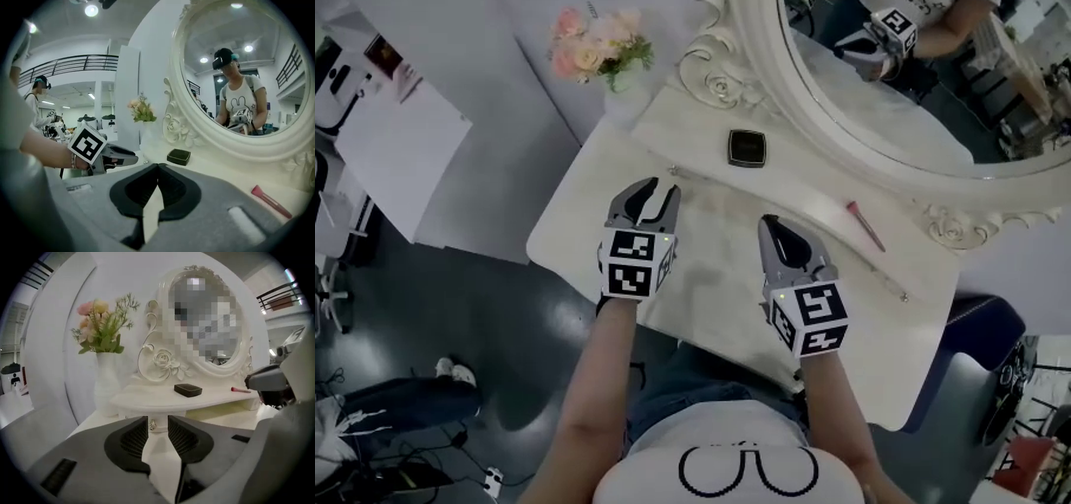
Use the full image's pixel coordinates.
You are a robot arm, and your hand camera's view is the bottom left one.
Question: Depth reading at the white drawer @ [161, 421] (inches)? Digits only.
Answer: 6

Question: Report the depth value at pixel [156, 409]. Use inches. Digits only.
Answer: 5

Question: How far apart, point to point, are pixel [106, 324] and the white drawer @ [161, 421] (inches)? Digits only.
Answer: 10

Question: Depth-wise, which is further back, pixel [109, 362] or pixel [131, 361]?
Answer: pixel [131, 361]

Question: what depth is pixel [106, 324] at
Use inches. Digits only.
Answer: 5

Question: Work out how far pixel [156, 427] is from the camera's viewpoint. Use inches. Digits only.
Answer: 6

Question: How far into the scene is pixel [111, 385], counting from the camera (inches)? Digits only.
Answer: 8

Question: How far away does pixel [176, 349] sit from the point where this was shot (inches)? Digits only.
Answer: 10

